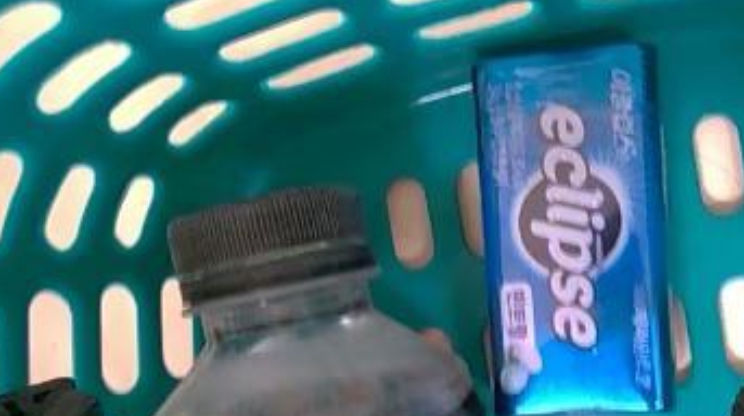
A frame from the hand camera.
The blue box: how wide?
around 3.8 centimeters

Estimate the physical length of the blue box from the picture.
around 7.6 centimeters

From where this photo was taken, how far away is the blue box?
around 17.7 centimeters

